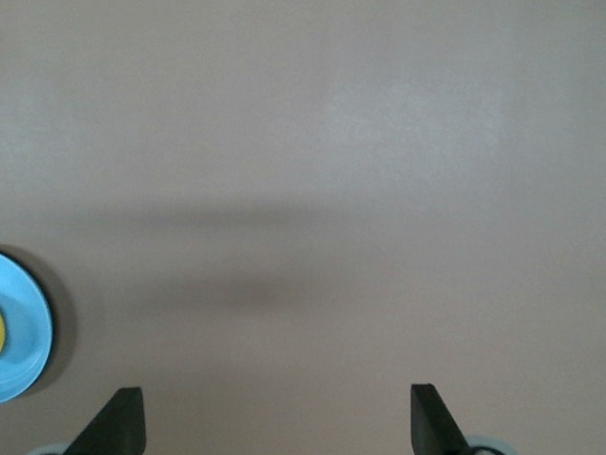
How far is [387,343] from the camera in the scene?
542 millimetres

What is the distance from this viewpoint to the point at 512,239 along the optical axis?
1.694 ft

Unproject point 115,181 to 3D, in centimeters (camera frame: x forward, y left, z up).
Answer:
(53.6, 22.1, 5.5)

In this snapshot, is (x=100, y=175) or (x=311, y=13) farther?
(x=100, y=175)

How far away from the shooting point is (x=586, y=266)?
1.690ft

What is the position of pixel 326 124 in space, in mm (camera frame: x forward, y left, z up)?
(512, -27, 116)

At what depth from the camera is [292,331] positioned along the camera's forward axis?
547mm

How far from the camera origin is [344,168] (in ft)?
1.696

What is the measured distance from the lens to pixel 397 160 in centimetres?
51.2

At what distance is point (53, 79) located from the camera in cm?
52.4

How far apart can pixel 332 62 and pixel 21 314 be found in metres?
0.480

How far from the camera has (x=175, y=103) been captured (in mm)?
519

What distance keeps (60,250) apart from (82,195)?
0.244ft

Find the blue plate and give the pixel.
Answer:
(31, 330)

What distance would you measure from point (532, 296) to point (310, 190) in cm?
28.7

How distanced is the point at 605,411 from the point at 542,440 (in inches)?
3.24
